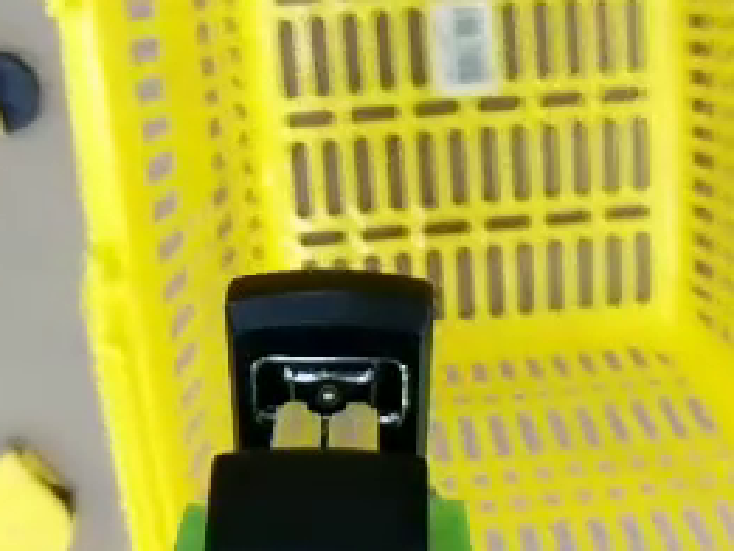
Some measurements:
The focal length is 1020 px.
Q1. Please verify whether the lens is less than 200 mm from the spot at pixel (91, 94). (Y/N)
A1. N

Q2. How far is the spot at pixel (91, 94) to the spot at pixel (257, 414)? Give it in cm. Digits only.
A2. 13.9

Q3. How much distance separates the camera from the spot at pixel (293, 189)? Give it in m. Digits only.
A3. 0.448

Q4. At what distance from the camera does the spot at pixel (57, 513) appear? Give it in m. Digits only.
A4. 0.471

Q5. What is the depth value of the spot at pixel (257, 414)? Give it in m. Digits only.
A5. 0.148

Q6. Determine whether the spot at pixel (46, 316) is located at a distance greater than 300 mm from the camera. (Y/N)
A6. Y

